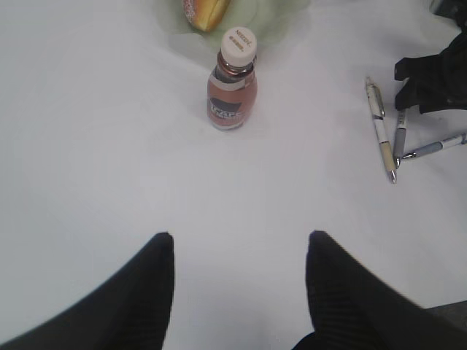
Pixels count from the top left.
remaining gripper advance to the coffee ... 25.7 cm
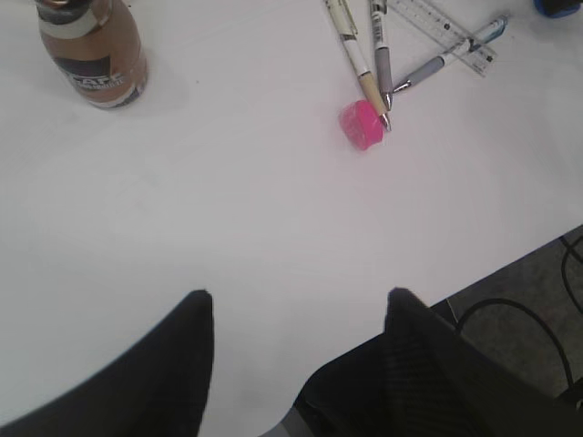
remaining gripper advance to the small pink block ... 25.9 cm
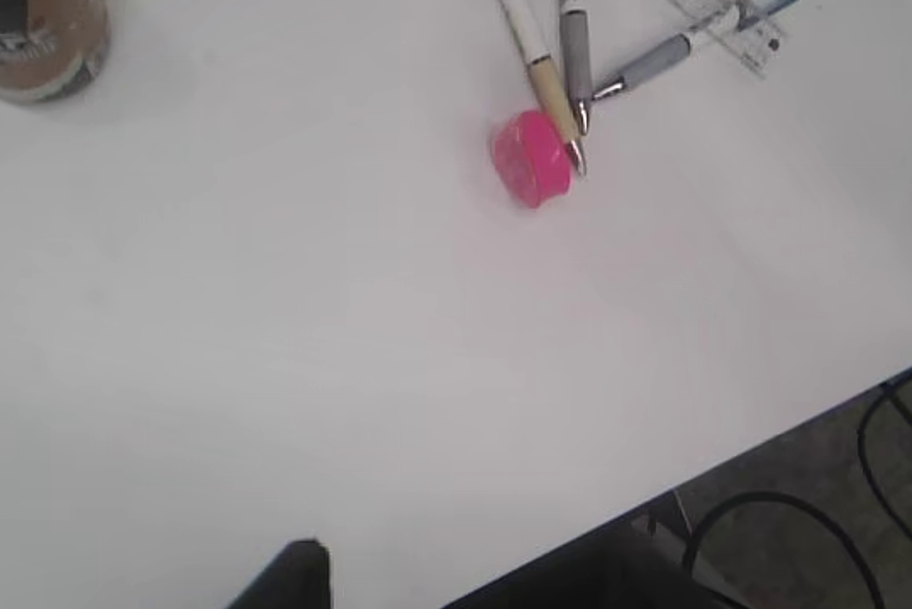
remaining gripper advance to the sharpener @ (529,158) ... 25.9 cm
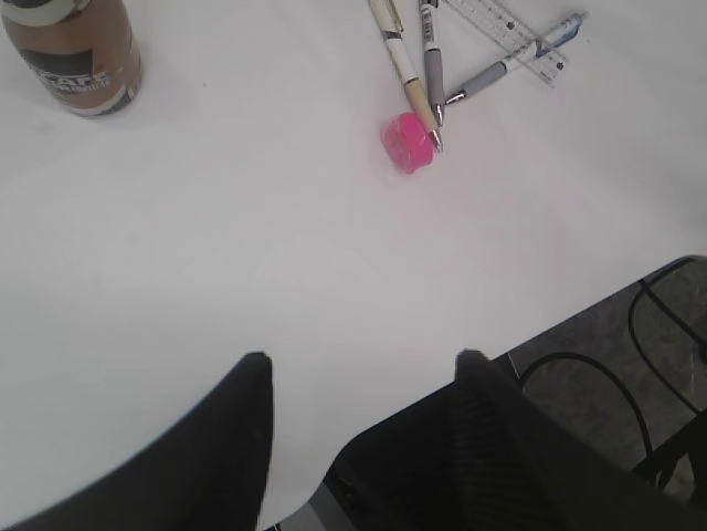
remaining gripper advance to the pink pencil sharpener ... 26.0 cm
